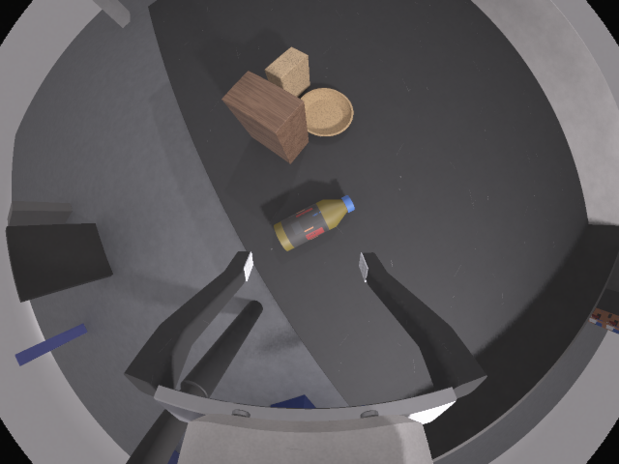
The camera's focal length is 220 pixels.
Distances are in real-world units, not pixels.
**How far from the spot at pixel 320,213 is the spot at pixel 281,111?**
180 mm.

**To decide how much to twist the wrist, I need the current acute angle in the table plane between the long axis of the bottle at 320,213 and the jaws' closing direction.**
28°.

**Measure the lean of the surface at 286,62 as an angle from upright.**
90°.

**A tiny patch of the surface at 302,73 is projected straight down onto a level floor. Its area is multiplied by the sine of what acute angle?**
0°.

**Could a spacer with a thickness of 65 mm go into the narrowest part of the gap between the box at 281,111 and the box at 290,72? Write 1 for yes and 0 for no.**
0

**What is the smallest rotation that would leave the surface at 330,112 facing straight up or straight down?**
0°.

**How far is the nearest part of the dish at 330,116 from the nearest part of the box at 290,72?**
16 mm.

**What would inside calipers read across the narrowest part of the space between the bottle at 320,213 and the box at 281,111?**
95 mm.

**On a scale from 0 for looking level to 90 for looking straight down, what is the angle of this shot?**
87°.

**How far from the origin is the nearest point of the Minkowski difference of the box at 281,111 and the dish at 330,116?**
12 mm.

